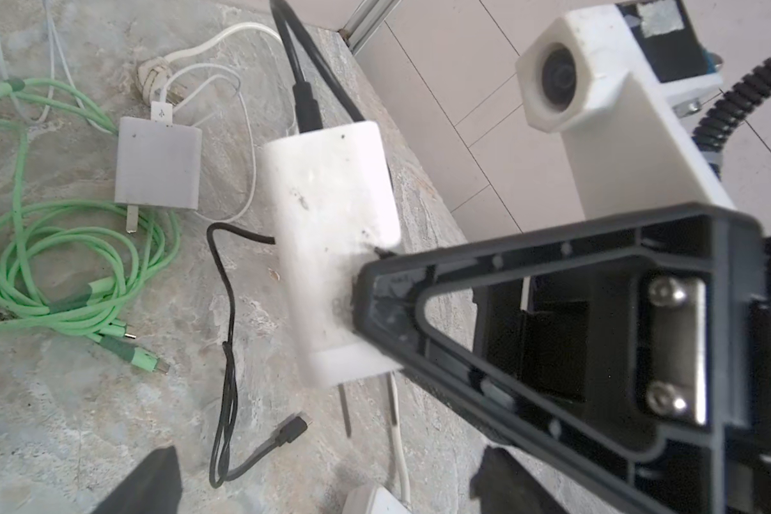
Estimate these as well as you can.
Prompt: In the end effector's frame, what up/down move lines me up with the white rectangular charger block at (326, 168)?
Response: up by 5.1 cm

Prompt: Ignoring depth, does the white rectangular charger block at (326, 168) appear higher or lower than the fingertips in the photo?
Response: higher

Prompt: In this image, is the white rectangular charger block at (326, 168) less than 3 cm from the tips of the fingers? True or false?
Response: false

